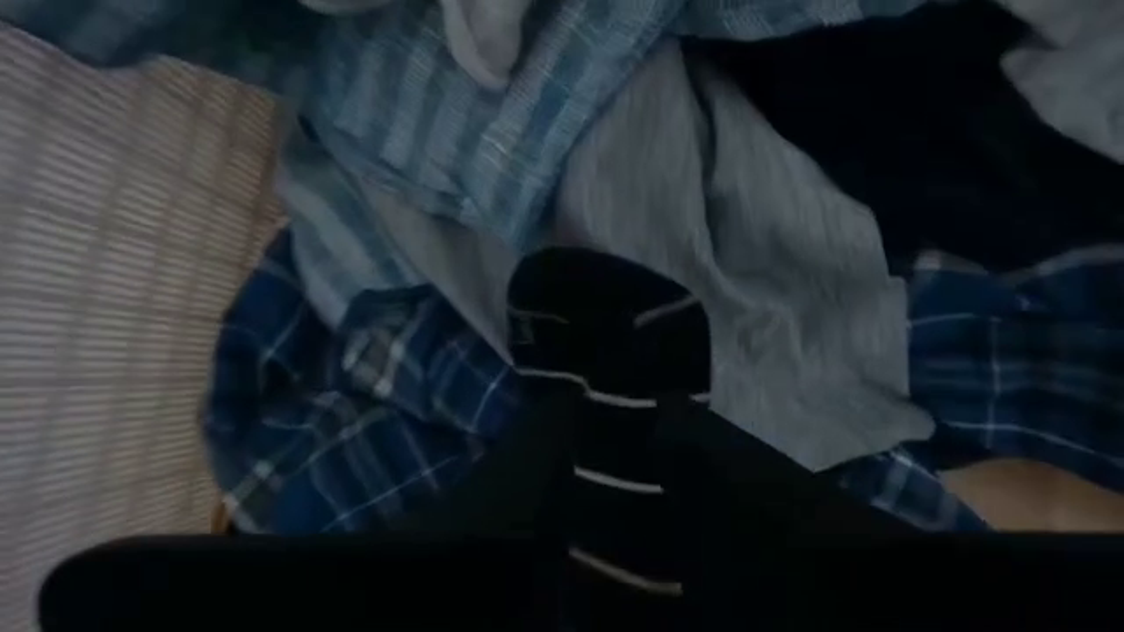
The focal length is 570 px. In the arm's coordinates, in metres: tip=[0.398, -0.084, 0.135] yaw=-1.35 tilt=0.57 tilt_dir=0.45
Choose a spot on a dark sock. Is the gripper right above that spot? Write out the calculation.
Dark sock: pixel (605, 380)
Where the gripper would land: (619, 419)
Error right in the image ≈ -0.003 m
Error up in the image ≈ 0.008 m
Image right, in the arm's axes = (cos(yaw), sin(yaw)) = (cos(-1.35), sin(-1.35)) = (0.219, -0.976)
Image up, in the arm's axes = (-sin(yaw), cos(yaw)) = (0.976, 0.219)
Move = error right * image right + error up * image up = -0.003 * (0.219, -0.976) + 0.008 * (0.976, 0.219) = (0.007, 0.005) m
Target = tip + move = (0.398, -0.084) + (0.007, 0.005) = (0.405, -0.079) m
Length of the move = sqrt(0.007^2 + 0.005^2) = 0.009 m
Lined up (within 0.02 m)? 0.009 < 0.02, so yes
